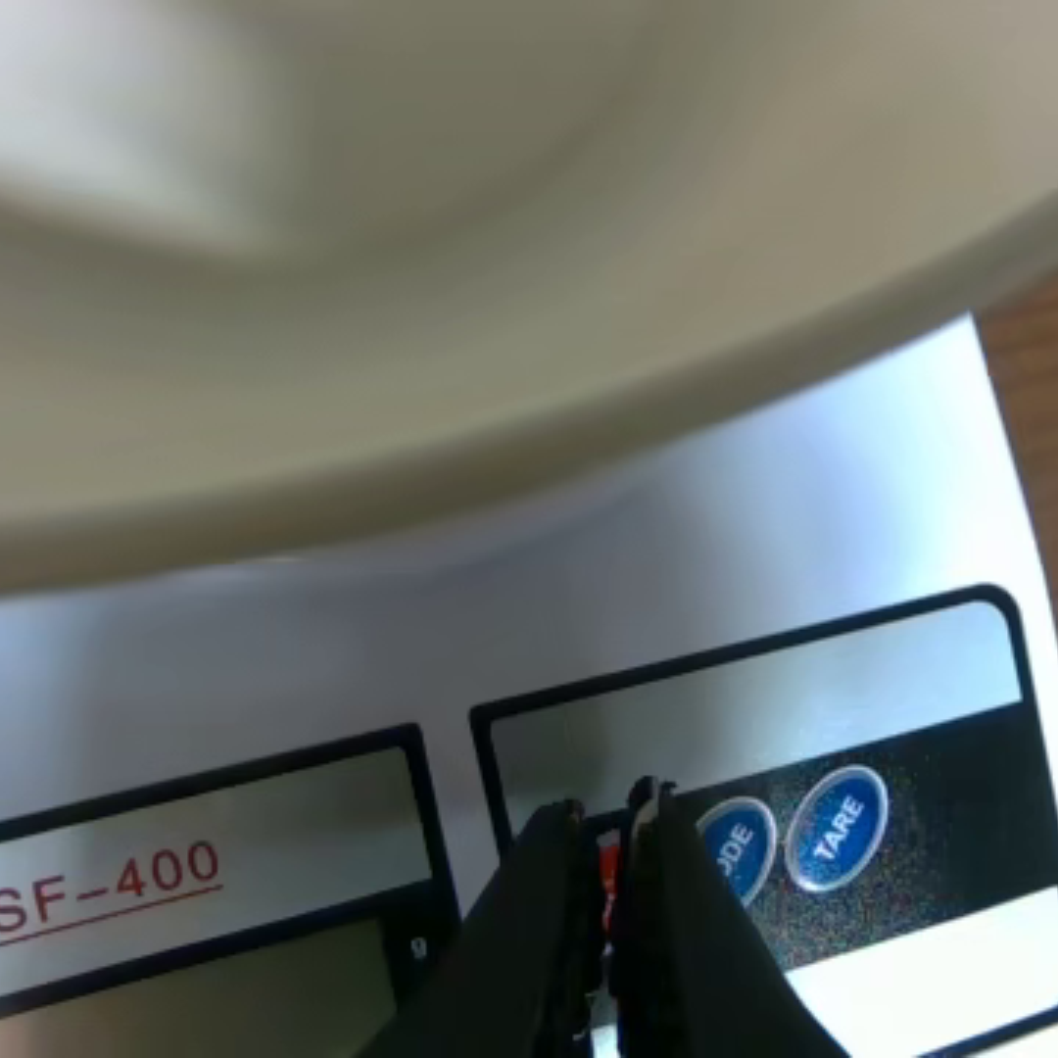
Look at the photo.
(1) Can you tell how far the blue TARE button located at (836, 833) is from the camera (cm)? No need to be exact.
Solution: 11
